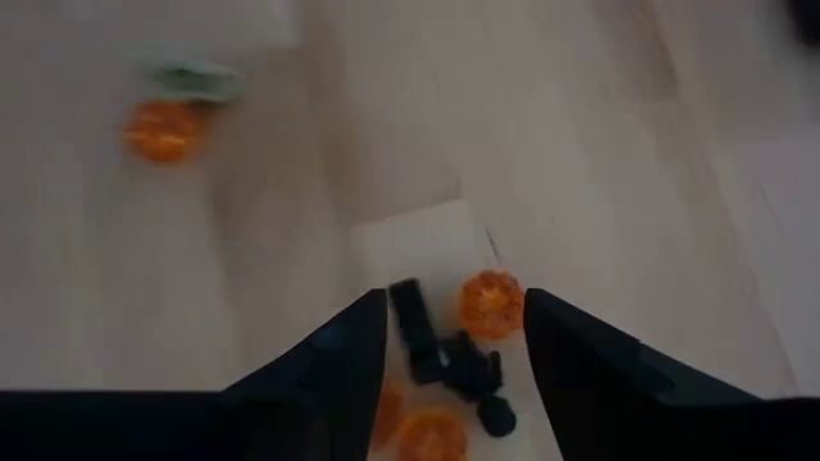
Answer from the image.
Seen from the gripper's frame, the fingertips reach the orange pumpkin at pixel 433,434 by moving zero centimetres to the left, five centimetres down and one centimetre forward.
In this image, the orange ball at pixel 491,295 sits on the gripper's right.
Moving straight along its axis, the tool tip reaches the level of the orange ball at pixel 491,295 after three centimetres.
